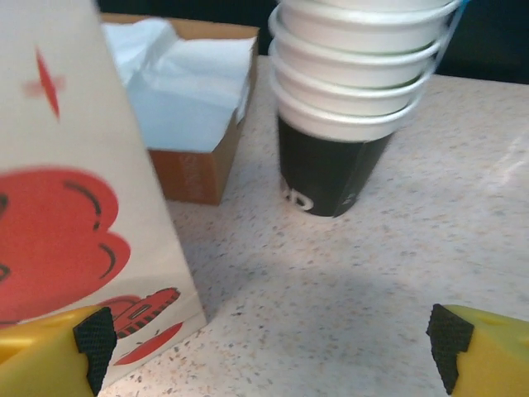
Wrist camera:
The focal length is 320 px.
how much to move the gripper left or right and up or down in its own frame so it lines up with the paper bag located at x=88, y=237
left: 5.3 centimeters, up: 2.1 centimeters

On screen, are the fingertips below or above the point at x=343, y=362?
above

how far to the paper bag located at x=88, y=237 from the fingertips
5.9 centimeters

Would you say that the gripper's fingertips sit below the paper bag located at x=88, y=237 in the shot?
yes

